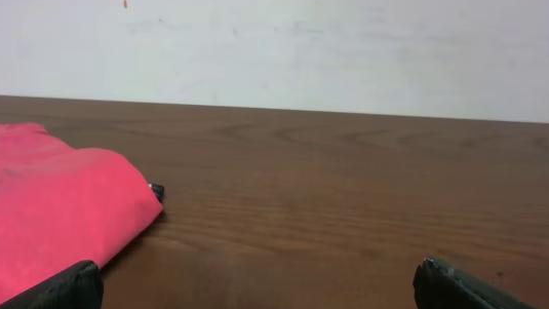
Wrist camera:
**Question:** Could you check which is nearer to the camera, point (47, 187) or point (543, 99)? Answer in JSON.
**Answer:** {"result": "point (47, 187)"}

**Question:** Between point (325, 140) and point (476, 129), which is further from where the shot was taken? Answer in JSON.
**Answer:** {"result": "point (476, 129)"}

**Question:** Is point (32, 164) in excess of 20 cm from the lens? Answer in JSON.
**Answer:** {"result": true}

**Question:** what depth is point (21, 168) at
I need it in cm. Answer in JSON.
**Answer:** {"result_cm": 29}

